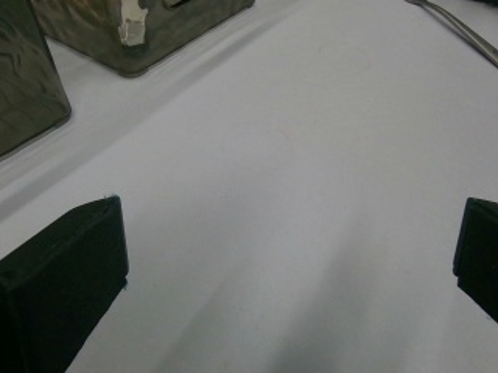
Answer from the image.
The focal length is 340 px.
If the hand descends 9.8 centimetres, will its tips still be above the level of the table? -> No.
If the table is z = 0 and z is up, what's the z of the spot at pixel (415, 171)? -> Its height is 0.0 centimetres.
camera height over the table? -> It's 13.5 centimetres up.
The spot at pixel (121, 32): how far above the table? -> It's 3.1 centimetres up.
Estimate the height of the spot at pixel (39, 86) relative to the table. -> It's 2.6 centimetres up.
